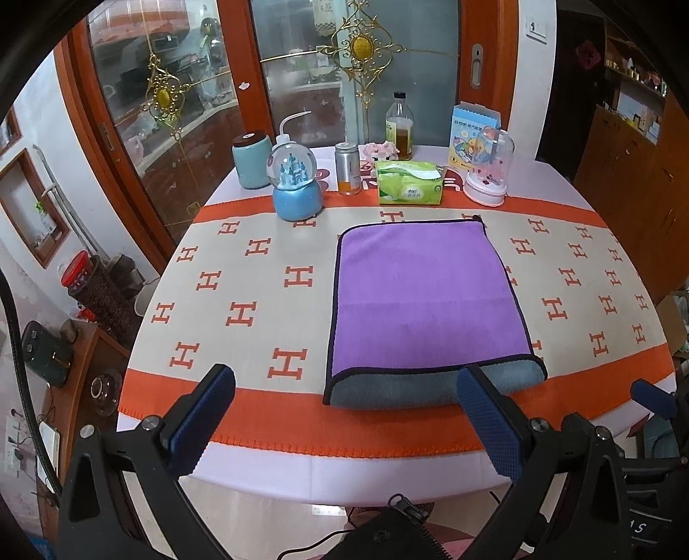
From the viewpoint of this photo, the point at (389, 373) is 12.3 in away.
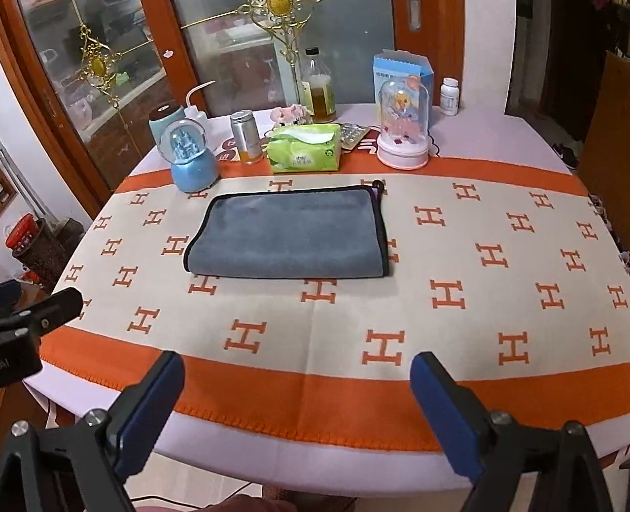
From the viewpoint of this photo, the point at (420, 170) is 21.9 in away.
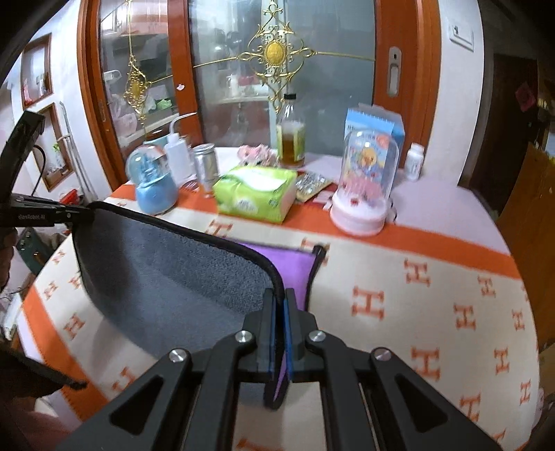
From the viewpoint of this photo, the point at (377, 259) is 12.4 in away.
